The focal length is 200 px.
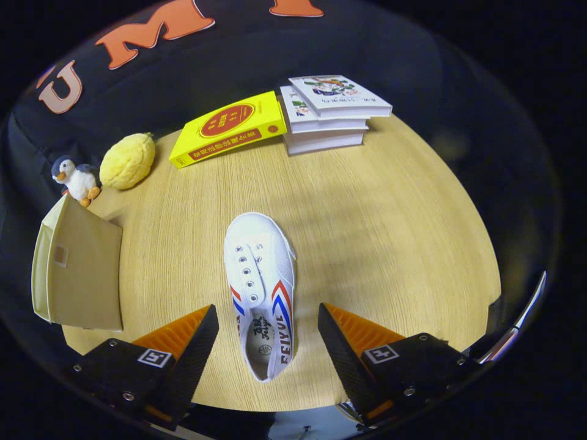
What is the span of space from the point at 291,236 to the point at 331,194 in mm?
102

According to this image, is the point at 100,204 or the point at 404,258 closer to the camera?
the point at 404,258

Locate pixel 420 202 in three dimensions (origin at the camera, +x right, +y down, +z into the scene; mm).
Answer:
(210, -34, 282)

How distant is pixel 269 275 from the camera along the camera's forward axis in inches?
8.13

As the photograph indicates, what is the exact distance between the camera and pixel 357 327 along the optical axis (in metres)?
0.105

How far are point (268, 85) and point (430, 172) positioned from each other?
1.728 feet

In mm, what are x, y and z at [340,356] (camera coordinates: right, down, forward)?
(30, 87, 86)

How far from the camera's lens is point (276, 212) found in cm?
30.7

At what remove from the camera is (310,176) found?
33.5cm

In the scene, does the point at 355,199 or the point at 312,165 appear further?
the point at 312,165

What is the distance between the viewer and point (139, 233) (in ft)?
1.057

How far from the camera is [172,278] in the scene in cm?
26.8

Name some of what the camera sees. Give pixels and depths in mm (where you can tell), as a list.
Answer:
- toy penguin (74, 178)
- yellow plush (128, 160): 327 mm
- wooden desk (369, 232): 270 mm
- yellow book (228, 128): 354 mm
- beige storage box (82, 269)
- white shoe (262, 287): 198 mm

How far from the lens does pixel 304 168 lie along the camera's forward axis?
1.140 ft

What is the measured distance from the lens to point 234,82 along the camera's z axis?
0.455 meters

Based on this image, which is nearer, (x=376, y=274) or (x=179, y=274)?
(x=376, y=274)

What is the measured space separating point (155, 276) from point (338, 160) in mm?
404

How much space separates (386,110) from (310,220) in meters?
0.295
